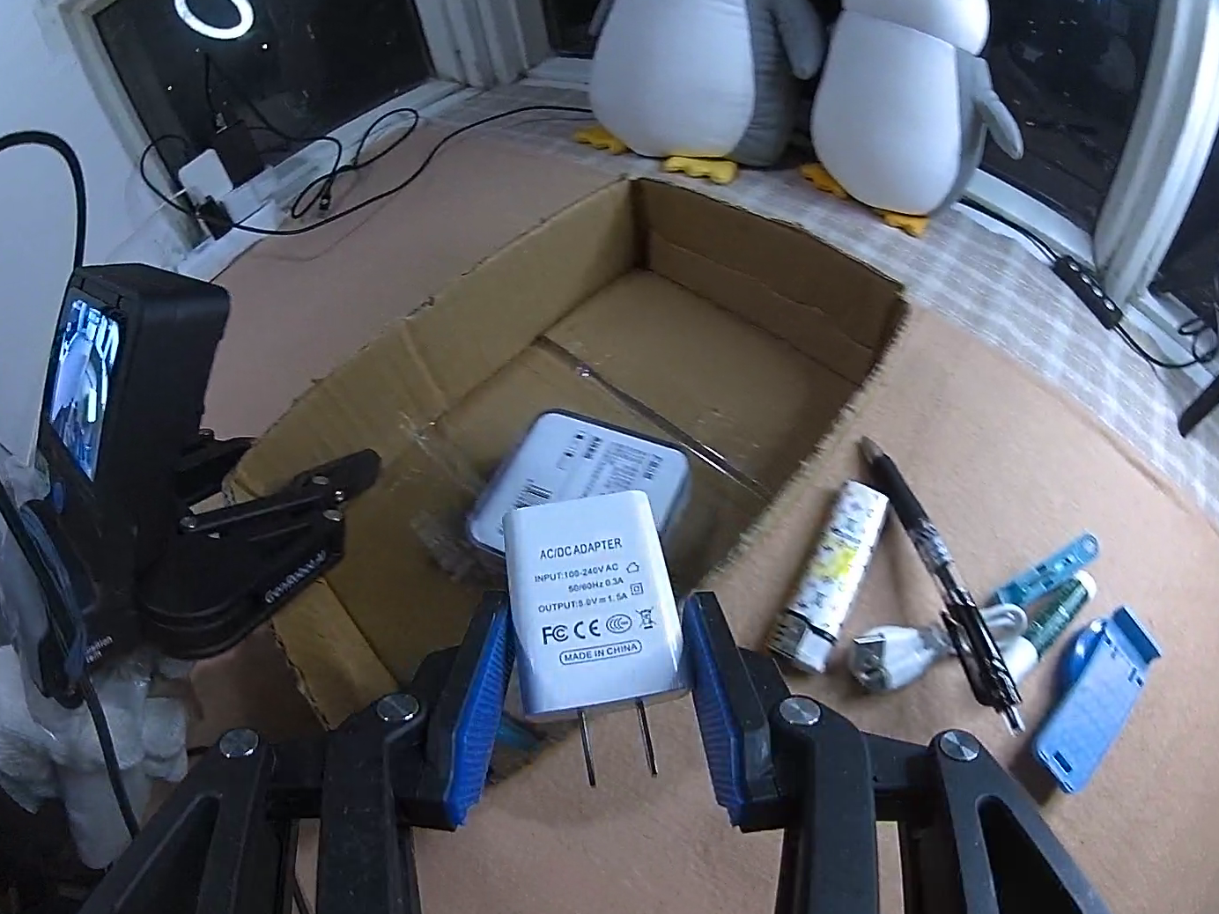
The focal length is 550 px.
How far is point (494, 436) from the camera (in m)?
0.258
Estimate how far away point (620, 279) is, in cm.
30.4
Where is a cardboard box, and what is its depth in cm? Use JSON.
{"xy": [694, 321], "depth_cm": 27.8}
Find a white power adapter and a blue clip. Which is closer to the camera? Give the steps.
White power adapter: pixel (596, 623), depth ~ 10.1 cm
Blue clip: pixel (1042, 579), depth ~ 16.9 cm
Depths: 10.1 < 16.9
Closer: white power adapter
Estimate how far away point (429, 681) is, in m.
0.085
